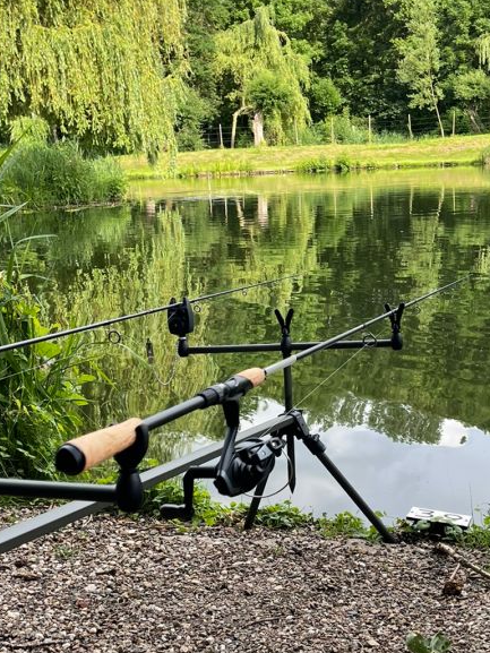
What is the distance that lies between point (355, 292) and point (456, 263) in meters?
2.62

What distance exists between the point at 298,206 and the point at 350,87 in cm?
3212

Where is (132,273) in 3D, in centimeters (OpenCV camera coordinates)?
(-161, -76, 1346)

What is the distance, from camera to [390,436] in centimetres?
648

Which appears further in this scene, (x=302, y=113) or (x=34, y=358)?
(x=302, y=113)

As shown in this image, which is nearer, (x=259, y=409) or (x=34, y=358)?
(x=34, y=358)

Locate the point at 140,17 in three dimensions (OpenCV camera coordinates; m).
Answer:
(-2.04, -6.11, 18.60)

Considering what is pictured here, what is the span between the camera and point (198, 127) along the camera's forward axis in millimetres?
44401

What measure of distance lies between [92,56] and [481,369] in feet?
39.3

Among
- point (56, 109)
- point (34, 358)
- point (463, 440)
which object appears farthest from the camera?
point (56, 109)

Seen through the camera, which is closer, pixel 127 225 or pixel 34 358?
pixel 34 358

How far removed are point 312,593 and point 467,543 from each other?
3.04 ft

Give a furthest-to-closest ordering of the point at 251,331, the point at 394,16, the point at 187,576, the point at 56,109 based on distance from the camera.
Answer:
the point at 394,16, the point at 56,109, the point at 251,331, the point at 187,576

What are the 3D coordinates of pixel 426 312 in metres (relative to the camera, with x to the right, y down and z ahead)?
(2.13, -0.16, 10.62)

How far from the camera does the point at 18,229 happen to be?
1834cm

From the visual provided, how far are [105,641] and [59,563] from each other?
751 mm

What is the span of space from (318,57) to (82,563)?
52.5 m

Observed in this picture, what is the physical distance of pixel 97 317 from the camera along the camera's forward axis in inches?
409

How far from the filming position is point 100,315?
10385 millimetres

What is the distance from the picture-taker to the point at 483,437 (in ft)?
20.8

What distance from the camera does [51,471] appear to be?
482 centimetres

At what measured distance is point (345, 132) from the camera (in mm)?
46752

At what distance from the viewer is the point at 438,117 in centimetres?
4753
